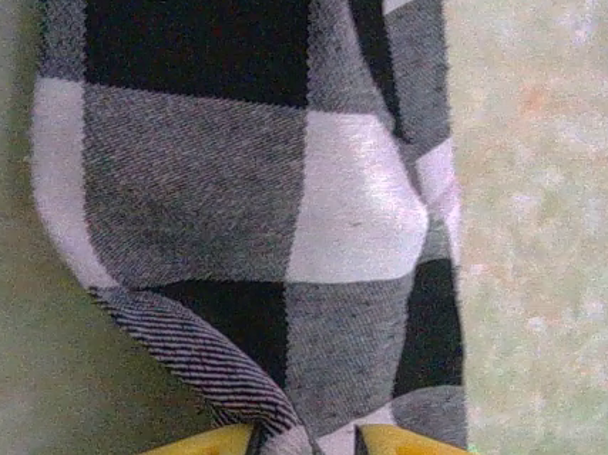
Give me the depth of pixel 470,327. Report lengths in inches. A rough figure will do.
The depth is 7 in.
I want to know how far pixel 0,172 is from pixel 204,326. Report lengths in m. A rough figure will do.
Estimated: 0.05 m.
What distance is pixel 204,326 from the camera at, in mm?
Roughly 105 mm.
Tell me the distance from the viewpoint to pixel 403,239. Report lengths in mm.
I'd estimate 134 mm.
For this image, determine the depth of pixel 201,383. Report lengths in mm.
It's roughly 100 mm from the lens.
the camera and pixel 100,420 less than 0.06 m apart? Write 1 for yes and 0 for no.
0
